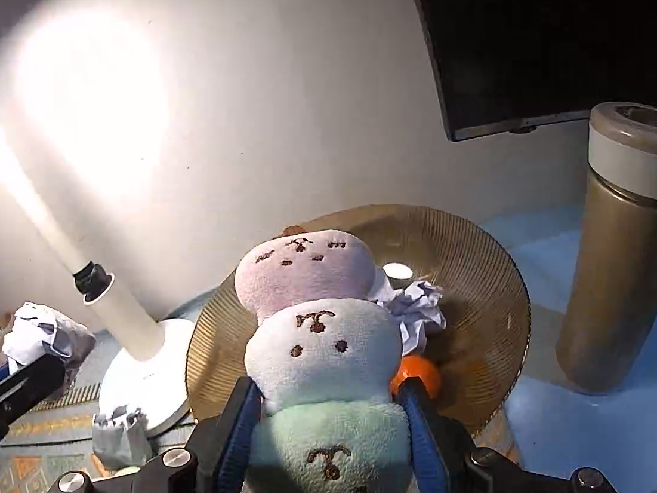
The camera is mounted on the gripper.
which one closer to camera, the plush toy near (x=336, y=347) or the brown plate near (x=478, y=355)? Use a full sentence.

In this photo, of the plush toy near (x=336, y=347) and the brown plate near (x=478, y=355), the one closer to the camera is the plush toy.

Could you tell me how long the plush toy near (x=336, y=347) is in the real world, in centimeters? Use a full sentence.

Physically, the plush toy near (x=336, y=347) is about 5.0cm in length.

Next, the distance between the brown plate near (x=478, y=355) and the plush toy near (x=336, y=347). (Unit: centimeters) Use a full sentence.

The plush toy near (x=336, y=347) lies at a distance from the brown plate near (x=478, y=355) of about 19.5cm.

